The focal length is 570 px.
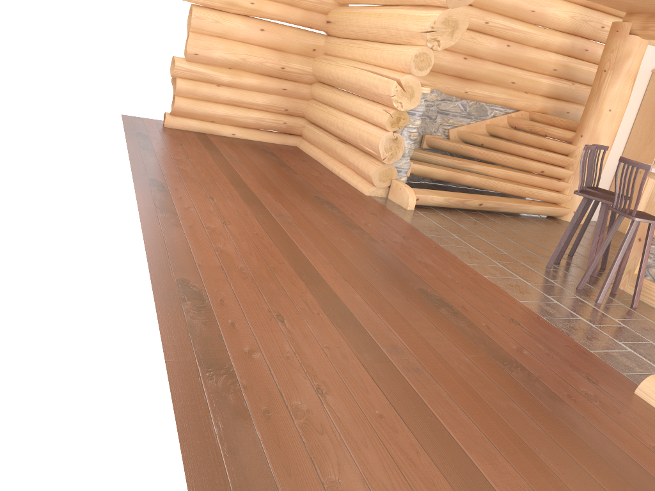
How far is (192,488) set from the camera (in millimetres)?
2175

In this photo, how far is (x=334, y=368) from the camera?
322cm

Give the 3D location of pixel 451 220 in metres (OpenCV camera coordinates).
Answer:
(1.57, -0.31, 7.20)

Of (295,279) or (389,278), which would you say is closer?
(295,279)

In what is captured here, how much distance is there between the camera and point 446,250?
591 centimetres

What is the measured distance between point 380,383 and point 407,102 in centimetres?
489

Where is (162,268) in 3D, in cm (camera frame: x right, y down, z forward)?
(-118, 16, 404)

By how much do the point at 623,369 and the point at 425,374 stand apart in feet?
5.35

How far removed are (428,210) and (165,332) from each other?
4950 mm

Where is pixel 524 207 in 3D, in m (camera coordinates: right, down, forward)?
(2.86, -0.55, 8.24)

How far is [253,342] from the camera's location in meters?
3.31

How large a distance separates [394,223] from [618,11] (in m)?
6.08

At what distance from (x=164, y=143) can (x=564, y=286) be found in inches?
222

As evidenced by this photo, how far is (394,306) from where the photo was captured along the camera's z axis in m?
4.23

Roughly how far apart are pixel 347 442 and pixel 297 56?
27.0ft

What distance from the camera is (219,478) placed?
225 cm

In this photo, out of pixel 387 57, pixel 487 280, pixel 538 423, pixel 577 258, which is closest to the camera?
pixel 538 423

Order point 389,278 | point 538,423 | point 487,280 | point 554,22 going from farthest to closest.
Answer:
point 554,22, point 487,280, point 389,278, point 538,423

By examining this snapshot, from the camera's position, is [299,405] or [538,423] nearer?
[299,405]

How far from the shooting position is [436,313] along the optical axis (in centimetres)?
427

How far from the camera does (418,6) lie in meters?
7.11

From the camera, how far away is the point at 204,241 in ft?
15.4

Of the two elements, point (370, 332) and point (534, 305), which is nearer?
point (370, 332)
